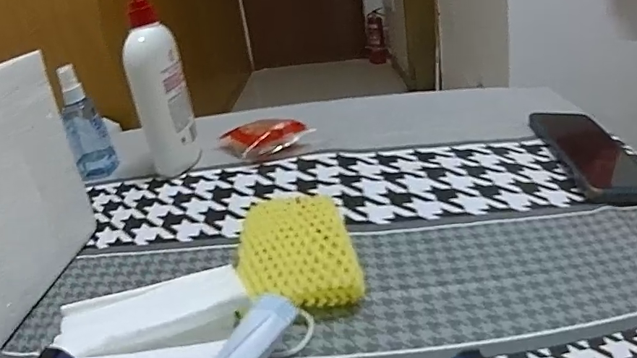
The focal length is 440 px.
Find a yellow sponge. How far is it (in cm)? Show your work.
Position in the image: (297, 252)
Edge pixels: (238, 252), (355, 252)
Size in the image = 355 - 238 = 117 px
Actual size ≈ 7.3 cm
Depth = focal length * actual size / size in the image = 440 * 7.3 / 117 = 27.5 cm
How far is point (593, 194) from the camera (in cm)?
26.5
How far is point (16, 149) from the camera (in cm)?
27.0
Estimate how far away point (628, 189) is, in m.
0.255
